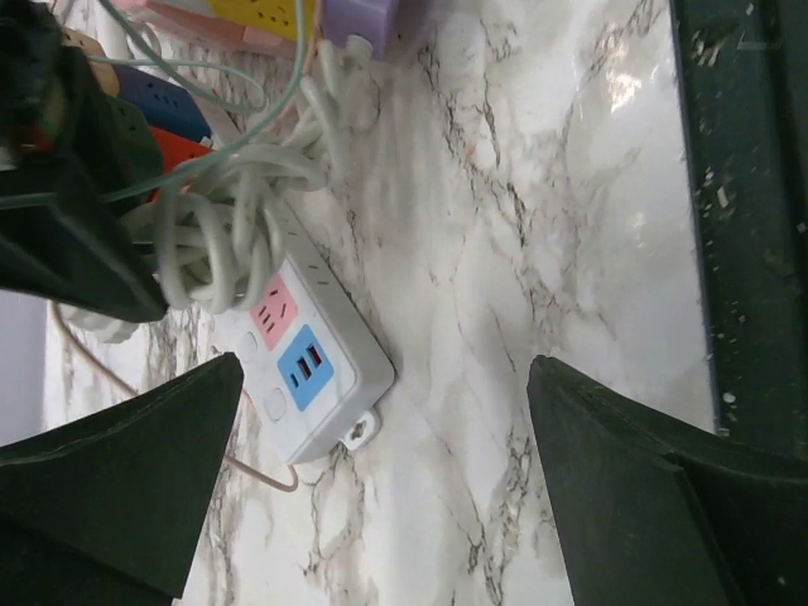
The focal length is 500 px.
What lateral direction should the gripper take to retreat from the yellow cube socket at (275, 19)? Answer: right
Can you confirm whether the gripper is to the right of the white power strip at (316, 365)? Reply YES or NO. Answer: YES
